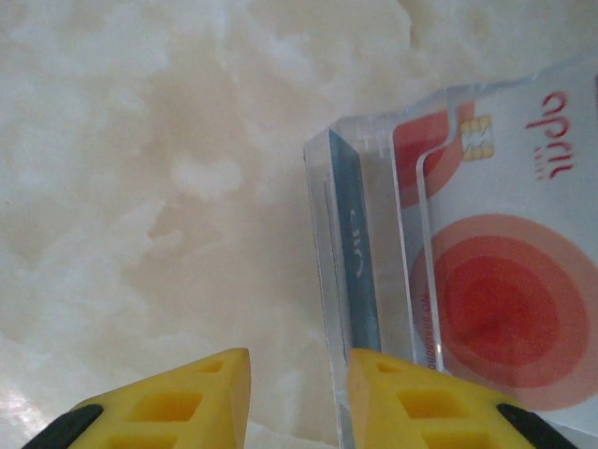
Judging by eye, point (117, 274) is 5in from the camera.
The distance separating point (557, 163) and point (117, 274) is roughly 6in.
From the viewpoint of this photo, point (465, 129) is 4in away.
Measured point to point, point (202, 220) and point (506, 405) are 4in apart.
